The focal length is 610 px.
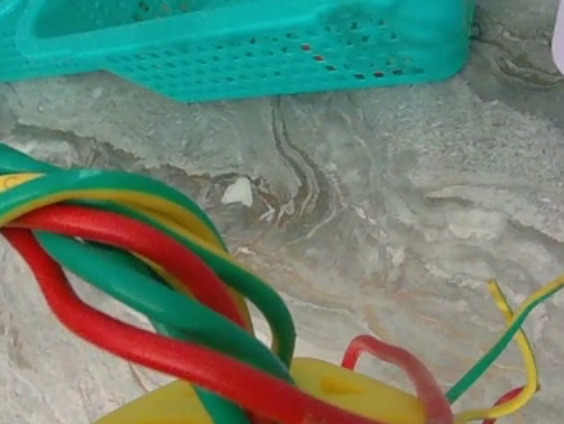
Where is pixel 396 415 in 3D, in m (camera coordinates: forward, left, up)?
(0.076, -0.014, -0.024)

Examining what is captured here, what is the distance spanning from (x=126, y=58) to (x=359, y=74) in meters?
0.128

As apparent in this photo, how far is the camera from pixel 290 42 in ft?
0.925

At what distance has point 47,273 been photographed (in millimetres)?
64

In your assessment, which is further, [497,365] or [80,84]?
[80,84]

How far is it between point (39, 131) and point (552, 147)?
37.1 centimetres

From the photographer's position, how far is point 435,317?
0.265m

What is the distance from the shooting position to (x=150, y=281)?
6.3 cm

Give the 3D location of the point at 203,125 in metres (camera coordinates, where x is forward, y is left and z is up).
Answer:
(0.385, 0.050, 0.055)

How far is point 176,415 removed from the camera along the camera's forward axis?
76mm

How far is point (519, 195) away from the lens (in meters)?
0.270

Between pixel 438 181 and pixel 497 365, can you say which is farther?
pixel 438 181

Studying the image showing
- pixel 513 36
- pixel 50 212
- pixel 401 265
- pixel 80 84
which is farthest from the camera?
pixel 80 84

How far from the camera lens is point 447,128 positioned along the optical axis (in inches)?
11.86

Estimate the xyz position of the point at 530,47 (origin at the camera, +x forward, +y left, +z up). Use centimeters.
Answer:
(29.9, -12.3, 8.2)

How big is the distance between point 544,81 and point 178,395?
0.863ft

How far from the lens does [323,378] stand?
8.6cm

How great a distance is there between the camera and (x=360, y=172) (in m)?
0.314

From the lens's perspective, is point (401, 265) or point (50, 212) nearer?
point (50, 212)

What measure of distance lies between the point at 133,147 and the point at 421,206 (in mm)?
208

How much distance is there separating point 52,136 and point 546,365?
373mm

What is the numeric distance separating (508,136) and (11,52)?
35.6cm

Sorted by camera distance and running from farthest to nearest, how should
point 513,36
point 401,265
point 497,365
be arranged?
1. point 513,36
2. point 401,265
3. point 497,365
